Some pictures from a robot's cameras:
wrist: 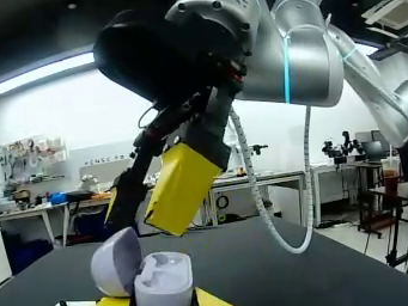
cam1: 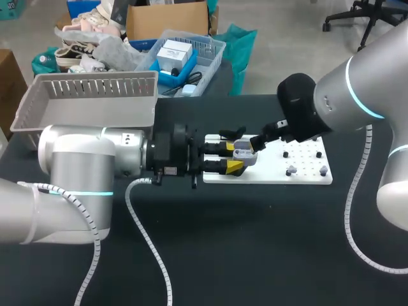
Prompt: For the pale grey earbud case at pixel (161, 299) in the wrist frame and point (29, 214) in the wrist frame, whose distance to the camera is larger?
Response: point (29, 214) in the wrist frame

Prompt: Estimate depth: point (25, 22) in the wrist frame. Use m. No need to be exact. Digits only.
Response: 2.4

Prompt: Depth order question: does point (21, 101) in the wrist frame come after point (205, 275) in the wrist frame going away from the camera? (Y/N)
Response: Y

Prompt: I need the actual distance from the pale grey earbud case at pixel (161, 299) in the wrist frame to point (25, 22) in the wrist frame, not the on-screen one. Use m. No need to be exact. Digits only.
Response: 3.7

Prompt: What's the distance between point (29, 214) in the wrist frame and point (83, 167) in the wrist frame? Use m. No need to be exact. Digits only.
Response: 0.9

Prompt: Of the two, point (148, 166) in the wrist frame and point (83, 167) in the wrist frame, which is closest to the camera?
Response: point (148, 166) in the wrist frame

